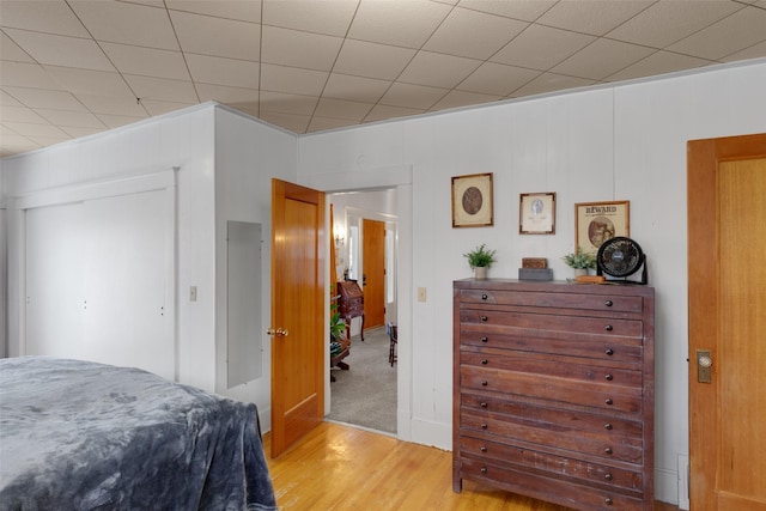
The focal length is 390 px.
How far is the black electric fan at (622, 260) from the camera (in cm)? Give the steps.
Endpoints: (596, 260), (646, 260)
True size: about 30.3 cm
Size in the image = 646 - 596 = 50 px
Depth = focal length * true size / size in the image = 390 * 30.3 / 50 = 236.3 cm
